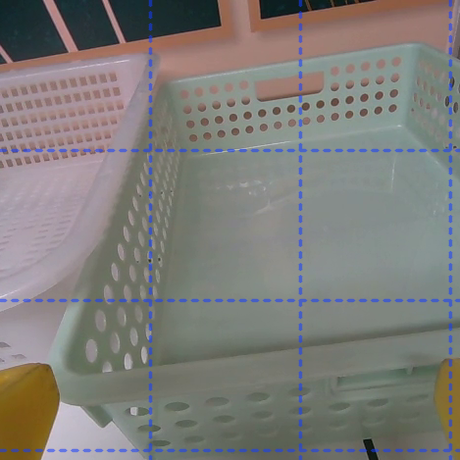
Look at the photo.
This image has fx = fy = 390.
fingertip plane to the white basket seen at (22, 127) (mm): 353
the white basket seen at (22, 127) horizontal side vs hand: left
